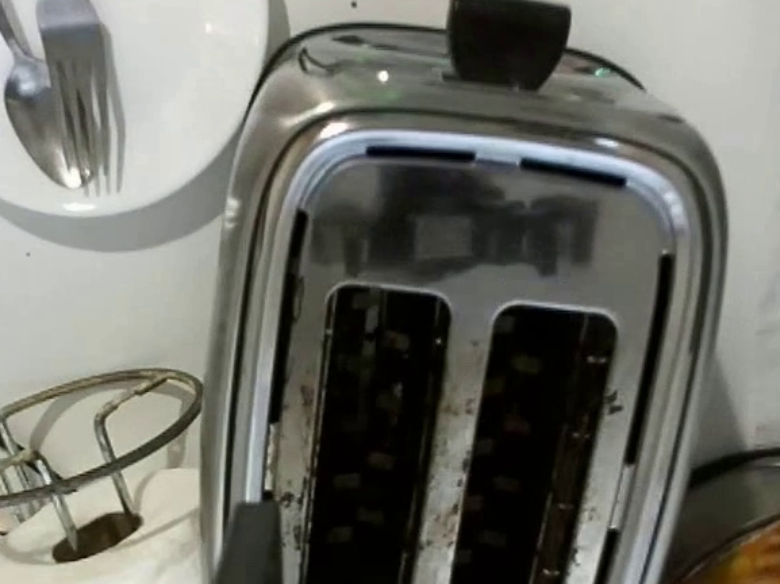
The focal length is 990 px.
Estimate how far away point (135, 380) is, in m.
0.484
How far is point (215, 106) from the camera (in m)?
0.428
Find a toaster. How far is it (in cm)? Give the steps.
Location: (477, 216)
Edges: (216, 328), (693, 411)
Size in the image = √((693 - 216)² + (411 - 328)²) = 484 px
Physical size ≈ 14.5 cm
Distance = focal length · physical size / size in the image = 990 · 14.5 / 484 = 29.7 cm
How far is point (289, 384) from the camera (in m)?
0.292
